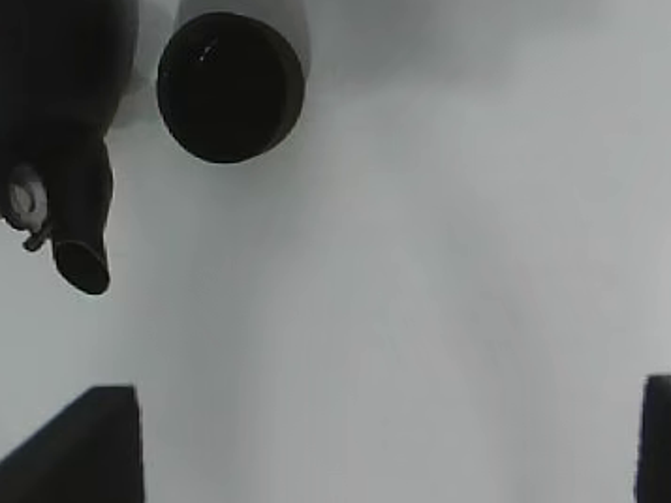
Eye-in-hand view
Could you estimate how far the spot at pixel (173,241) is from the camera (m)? 0.36
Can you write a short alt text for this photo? A robot gripper's view of two dark objects near the upper left of a mostly empty scene.
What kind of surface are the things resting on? They are on a plain, pale grey-white surface.
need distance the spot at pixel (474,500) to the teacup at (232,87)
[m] 0.17
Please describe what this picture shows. Looking down past two dark gripper fingers, you can see a round black cup-like object and, to its left, a partly cropped dark object with a spout-like end, on a pale background.
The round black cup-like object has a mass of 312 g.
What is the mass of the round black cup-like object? 312 g
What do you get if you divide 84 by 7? 84 divided by 7 is 12.
